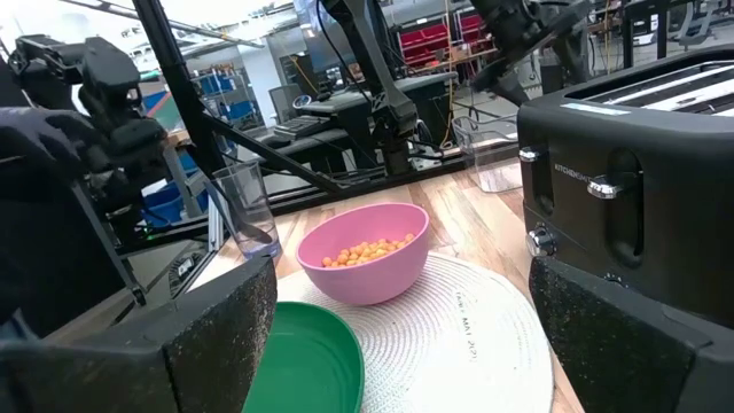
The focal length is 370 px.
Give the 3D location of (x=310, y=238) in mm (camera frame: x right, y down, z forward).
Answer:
(-71, 36, 460)

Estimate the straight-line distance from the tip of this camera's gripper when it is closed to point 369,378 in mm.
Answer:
241

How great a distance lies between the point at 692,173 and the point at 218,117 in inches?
30.26

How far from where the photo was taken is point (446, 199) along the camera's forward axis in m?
0.661

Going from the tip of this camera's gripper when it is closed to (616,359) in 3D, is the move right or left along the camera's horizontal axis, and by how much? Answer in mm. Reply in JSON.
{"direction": "right", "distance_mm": 42}

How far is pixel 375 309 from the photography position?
39.9cm

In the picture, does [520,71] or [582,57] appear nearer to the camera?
[582,57]

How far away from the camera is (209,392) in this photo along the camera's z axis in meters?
0.074

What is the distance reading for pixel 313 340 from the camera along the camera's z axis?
35.0 centimetres

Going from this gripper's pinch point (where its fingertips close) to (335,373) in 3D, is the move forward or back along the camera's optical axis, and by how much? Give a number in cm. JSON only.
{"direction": "forward", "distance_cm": 20.6}

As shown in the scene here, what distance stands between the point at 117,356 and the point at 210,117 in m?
0.785

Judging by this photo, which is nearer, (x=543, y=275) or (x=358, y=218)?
(x=543, y=275)

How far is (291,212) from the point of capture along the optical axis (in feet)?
2.738

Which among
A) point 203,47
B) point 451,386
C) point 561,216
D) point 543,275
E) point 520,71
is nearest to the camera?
point 543,275

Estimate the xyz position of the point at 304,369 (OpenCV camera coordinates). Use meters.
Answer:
(-0.056, 0.144, 0.333)

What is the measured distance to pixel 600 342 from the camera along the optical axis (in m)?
0.082

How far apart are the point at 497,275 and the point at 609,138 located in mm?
188

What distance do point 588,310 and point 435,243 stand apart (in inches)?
17.16

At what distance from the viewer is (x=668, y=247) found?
226mm

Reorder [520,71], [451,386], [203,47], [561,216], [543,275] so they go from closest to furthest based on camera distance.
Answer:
[543,275] → [451,386] → [561,216] → [520,71] → [203,47]

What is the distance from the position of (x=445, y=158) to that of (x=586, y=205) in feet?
1.714

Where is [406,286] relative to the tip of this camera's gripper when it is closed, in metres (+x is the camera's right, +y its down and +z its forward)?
(0.030, 0.062, 0.280)

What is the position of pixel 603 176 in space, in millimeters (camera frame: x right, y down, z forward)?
(169, -23, 264)

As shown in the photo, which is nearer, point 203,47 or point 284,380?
point 284,380

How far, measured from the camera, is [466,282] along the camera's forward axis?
15.68 inches

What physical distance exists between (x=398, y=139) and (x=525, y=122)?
1.282 ft

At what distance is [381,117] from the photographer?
2.357ft
